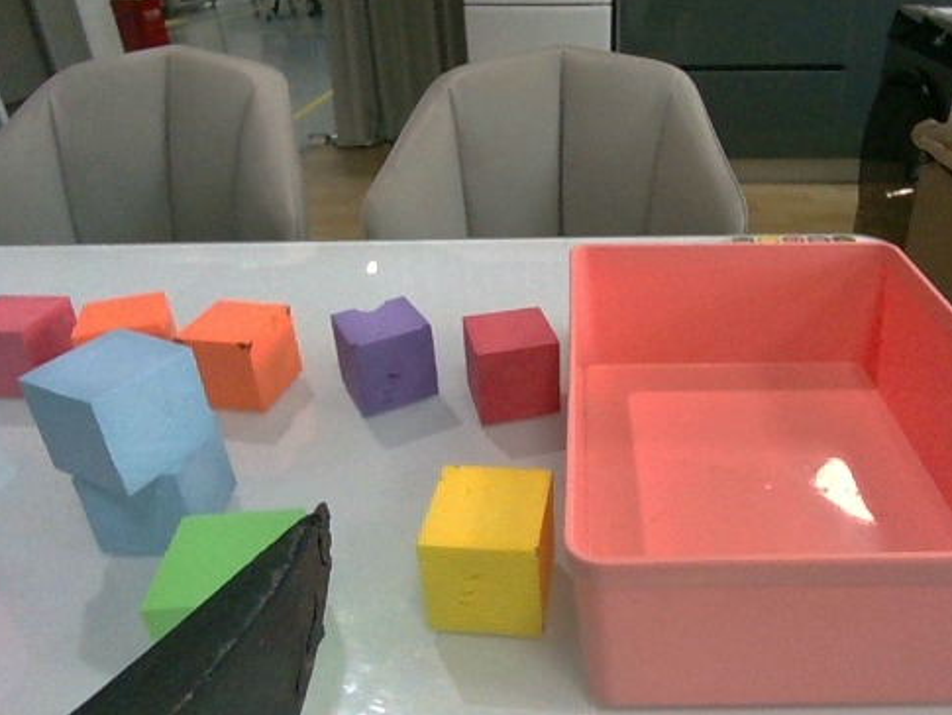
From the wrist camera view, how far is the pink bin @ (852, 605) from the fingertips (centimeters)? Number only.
26.1
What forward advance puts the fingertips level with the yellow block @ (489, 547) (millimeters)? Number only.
200
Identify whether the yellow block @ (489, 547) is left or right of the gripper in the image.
left
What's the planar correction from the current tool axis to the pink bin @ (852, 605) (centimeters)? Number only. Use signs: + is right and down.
[11.3, 18.2]
